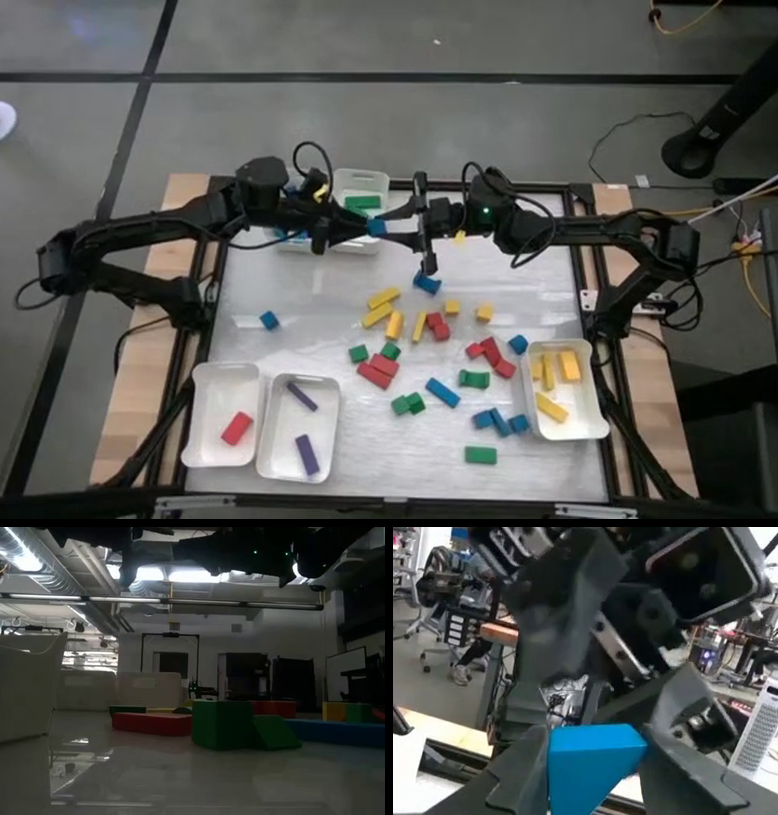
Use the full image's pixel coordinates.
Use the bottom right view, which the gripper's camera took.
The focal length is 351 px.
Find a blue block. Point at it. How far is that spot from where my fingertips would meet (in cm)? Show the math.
Where the fingertips would meet: pixel (585, 742), depth ~ 10.9 cm
Blue block: pixel (588, 772), depth ~ 9.0 cm
Ahead = object depth - fingertip depth = 9.0 - 10.9 = -1.9 cm
Right of the fingertips ~ -0.1 cm
Down from the fingertips ~ 0.4 cm
Distance = sqrt(ahead**2 + right**2 + down**2) = sqrt((-1.9)**2 + (-0.1)**2 + 0.4**2) = 1.9 cm
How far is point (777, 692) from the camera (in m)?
2.079
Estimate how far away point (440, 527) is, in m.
4.939
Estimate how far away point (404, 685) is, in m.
2.902
